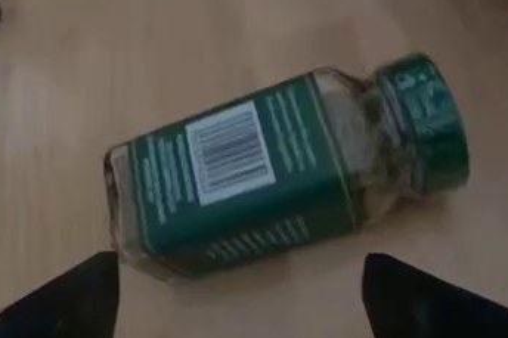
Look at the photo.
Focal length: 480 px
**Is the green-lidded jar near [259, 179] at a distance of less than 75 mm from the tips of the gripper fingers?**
yep

